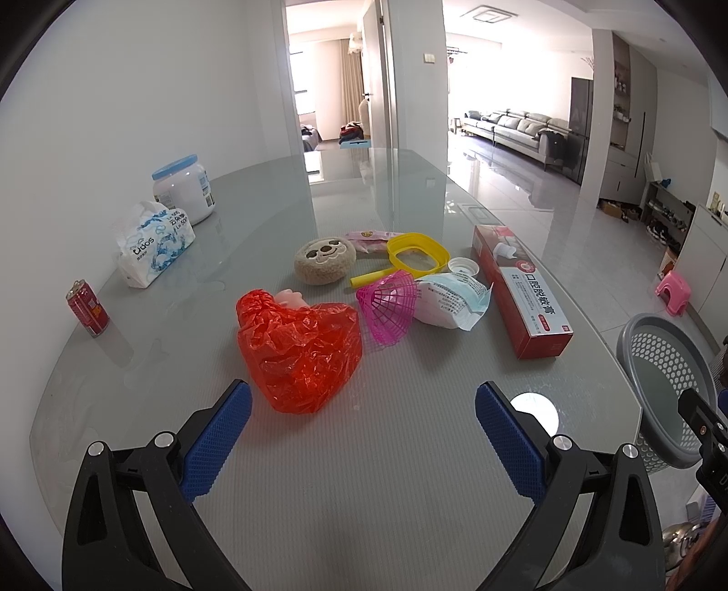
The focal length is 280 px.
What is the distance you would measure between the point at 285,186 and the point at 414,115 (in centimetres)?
173.9

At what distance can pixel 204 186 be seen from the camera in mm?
537

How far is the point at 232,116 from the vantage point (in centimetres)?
125.2

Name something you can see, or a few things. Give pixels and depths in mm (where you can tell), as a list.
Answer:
- small white cap [463,267]
- crumpled red plastic bag [300,350]: 185 mm
- yellow funnel-like scoop [416,254]: 380 mm
- grey table [364,500]: 165 mm
- pink mesh cone [389,307]
- torn white-blue packet [450,300]: 246 mm

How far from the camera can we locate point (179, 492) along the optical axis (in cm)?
4.4

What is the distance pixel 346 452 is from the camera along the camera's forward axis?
7.64 inches

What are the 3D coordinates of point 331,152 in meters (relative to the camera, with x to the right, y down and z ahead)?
(-0.133, -0.597, 0.977)

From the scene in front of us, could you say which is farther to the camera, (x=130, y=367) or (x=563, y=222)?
(x=563, y=222)

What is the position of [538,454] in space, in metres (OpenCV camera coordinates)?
(0.050, 0.043, 0.060)

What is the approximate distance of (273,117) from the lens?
66.86 inches

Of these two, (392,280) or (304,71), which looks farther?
(304,71)

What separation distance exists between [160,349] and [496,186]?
3205 millimetres

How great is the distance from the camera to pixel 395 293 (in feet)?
0.86

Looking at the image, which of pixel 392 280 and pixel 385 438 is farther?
pixel 392 280

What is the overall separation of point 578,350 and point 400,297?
21.0 cm

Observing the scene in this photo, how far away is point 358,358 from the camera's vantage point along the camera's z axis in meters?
0.24

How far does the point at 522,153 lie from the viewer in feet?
13.29

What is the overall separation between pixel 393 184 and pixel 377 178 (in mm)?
67
